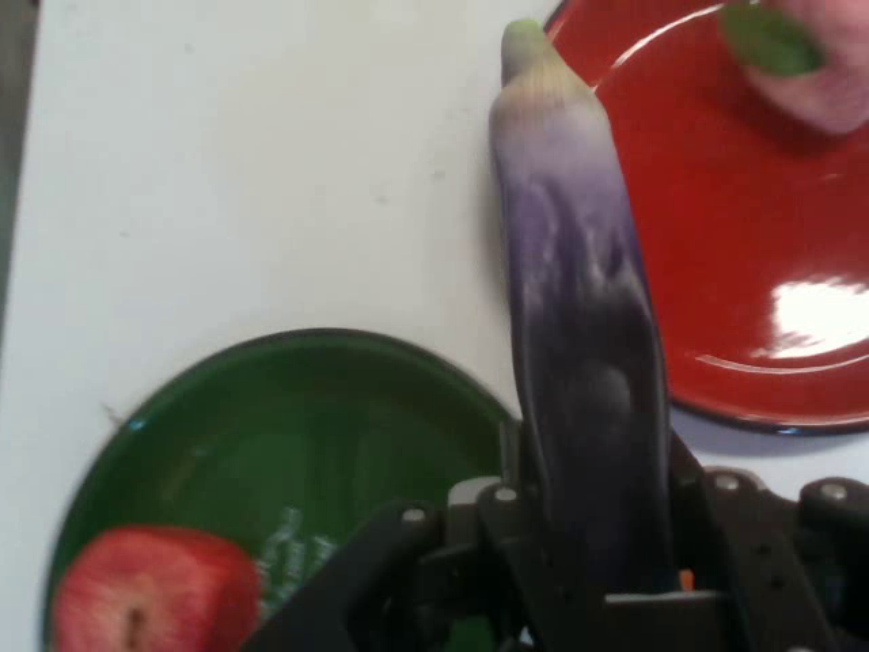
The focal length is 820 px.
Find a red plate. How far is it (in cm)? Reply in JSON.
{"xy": [752, 203], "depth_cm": 37.4}
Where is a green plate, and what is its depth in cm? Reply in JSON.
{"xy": [279, 442], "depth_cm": 37.2}
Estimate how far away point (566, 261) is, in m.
0.149
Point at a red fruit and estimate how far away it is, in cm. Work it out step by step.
Position in the image: (150, 587)
Opposite edges: (59, 588), (258, 588)
Size in pixels = 258 − 59 = 199 px
Physical size ≈ 7.6 cm
Distance = focal length × physical size / size in pixels = 820 × 7.6 / 199 = 31.3 cm
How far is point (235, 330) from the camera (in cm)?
39.5
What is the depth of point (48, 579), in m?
0.344
